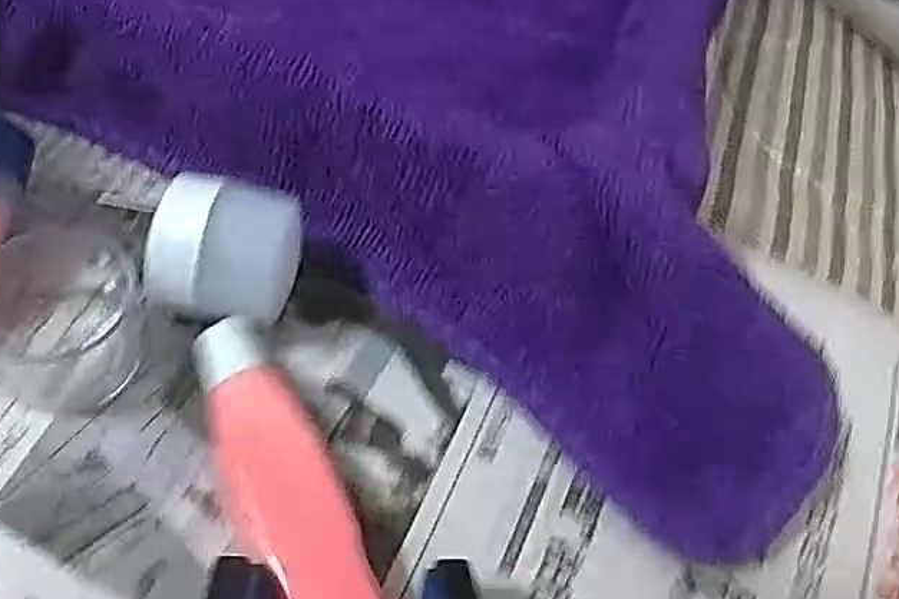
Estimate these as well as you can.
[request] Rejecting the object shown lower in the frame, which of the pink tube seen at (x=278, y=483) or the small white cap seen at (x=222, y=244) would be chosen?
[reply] The small white cap
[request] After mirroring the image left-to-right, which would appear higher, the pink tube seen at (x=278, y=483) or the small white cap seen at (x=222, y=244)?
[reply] The small white cap
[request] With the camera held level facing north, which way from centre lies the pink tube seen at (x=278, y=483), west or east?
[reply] West
